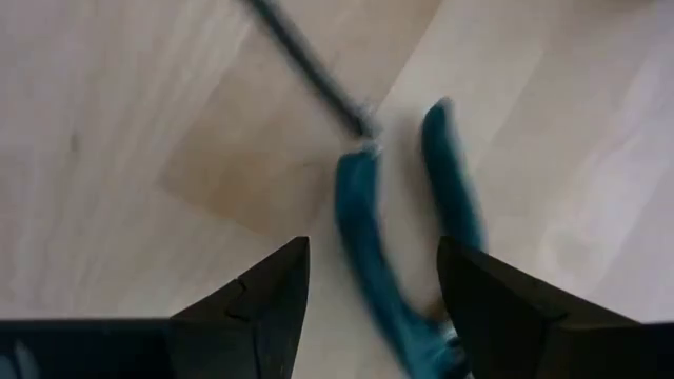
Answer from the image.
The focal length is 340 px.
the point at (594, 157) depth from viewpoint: 15 centimeters
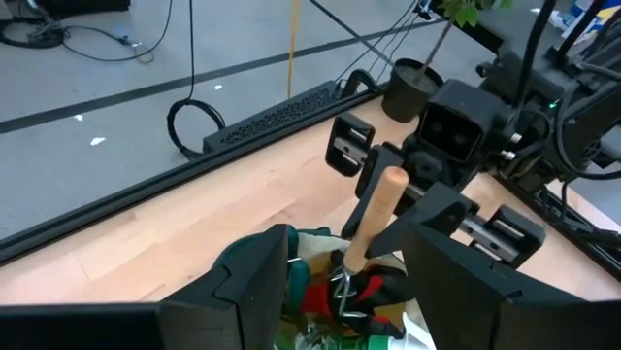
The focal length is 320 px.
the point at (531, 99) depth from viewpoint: 26 centimeters
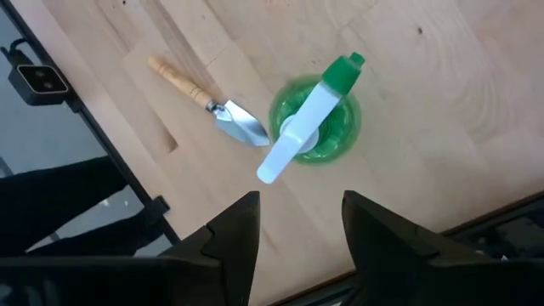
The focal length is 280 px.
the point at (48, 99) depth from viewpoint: 36 centimeters
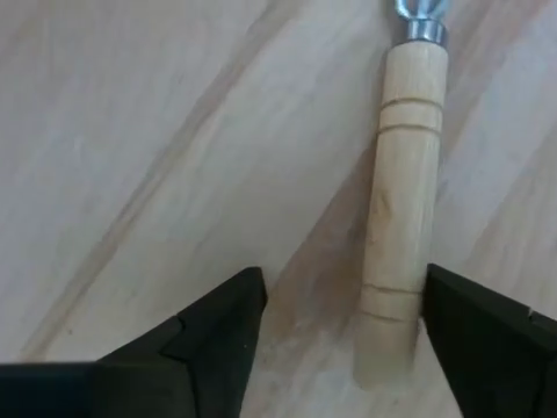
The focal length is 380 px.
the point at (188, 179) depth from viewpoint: 8 centimeters
